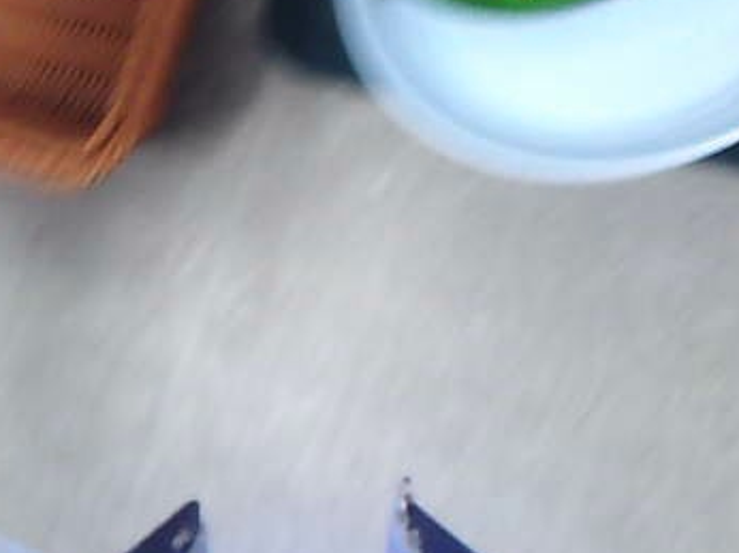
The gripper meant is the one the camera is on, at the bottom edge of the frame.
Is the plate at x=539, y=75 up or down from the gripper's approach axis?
up
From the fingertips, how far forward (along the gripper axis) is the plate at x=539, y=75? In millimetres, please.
271 millimetres
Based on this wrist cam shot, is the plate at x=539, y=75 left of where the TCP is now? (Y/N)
N
